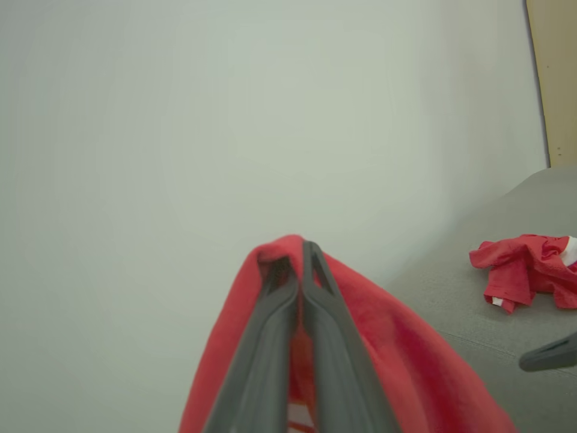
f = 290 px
Query: Depth check: which is nearer the camera, pixel 357,106 or pixel 521,322? Answer in a sentence.
Result: It's pixel 521,322.
Query: What's the 3D distance pixel 211,59 to pixel 20,264 (m)? Tell me briefly.
Result: Approximately 0.610 m.
Query: Say the depth of pixel 211,59. (in m) Answer in a sentence.
Result: The depth is 0.740 m.
Query: quick q: pixel 526,289 farther from cam than pixel 29,281? Write 1 for yes and 0 for no.
Result: 0
Query: Give me the depth of pixel 454,73. (in m) Tell me briefly.
Result: Somewhere near 1.202 m.
Query: How far into the scene is pixel 20,264, counting from the camera (m)? Tell me briefly.
Result: About 0.577 m from the camera.
